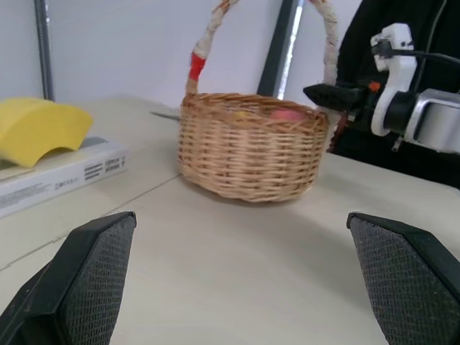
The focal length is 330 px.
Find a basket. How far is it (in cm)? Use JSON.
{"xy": [250, 153], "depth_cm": 37.0}
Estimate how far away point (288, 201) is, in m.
0.432
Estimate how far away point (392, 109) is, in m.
0.355
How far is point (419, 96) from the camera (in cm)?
34.1
